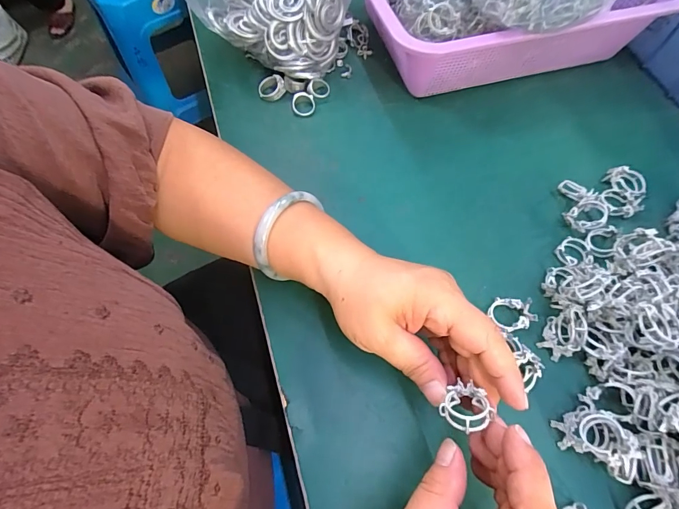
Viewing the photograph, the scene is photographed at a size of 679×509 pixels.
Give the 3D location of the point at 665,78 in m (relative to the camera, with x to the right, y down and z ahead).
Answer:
(0.348, -0.189, 0.398)

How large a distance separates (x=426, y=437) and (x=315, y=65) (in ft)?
1.15

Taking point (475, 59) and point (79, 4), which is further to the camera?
point (79, 4)

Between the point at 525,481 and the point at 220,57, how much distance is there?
44.4 centimetres

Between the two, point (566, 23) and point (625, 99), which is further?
point (625, 99)

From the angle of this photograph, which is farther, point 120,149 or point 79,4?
point 79,4

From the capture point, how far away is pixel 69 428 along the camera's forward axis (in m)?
0.16

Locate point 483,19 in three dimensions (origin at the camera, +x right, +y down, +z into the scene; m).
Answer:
(0.133, -0.217, 0.342)

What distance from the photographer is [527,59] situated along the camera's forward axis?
0.38 metres

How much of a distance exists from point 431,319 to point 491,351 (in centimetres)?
3.5

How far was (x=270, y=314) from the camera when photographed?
293mm

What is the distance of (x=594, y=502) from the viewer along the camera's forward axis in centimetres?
24.3

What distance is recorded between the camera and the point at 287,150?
36.1 cm

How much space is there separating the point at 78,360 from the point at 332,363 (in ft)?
0.53

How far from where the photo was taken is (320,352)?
28.2 centimetres

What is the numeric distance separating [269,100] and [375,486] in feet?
1.16

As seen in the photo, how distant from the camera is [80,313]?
178 mm

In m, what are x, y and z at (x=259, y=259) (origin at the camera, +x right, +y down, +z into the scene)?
(-0.056, 0.003, 0.264)

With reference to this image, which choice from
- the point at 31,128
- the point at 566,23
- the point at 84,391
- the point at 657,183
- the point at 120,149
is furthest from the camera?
the point at 657,183

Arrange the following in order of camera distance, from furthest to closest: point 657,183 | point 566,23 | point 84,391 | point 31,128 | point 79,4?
point 79,4, point 657,183, point 566,23, point 31,128, point 84,391

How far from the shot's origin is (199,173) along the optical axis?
0.27 metres

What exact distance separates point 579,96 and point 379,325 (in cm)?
37.3

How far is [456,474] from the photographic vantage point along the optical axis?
0.20 meters
